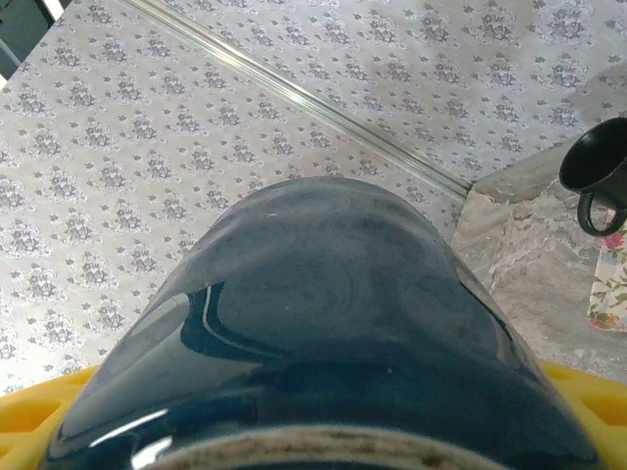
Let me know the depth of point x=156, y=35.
0.800 m.

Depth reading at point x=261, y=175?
0.813 m.

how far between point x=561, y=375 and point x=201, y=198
0.759 m.

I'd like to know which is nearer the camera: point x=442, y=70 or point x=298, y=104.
Point x=442, y=70.

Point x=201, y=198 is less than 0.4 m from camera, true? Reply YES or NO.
NO.

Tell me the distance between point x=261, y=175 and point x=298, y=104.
0.189 m.

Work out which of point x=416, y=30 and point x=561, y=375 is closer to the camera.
Point x=561, y=375.

